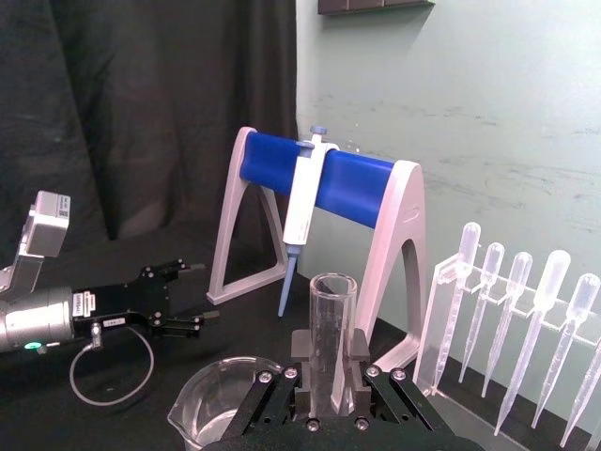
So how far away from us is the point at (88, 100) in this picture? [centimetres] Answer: Its depth is about 68.5 centimeters.
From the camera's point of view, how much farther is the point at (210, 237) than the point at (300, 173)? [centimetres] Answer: Around 41.8 centimeters, I think.
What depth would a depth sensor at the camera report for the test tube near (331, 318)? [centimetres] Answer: Approximately 14.0 centimeters.
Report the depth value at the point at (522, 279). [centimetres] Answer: Estimated at 30.8 centimeters.
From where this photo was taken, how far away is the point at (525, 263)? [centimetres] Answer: The point at (525, 263) sits about 29.8 centimeters away.
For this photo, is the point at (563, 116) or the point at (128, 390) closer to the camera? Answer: I'd say the point at (128, 390).
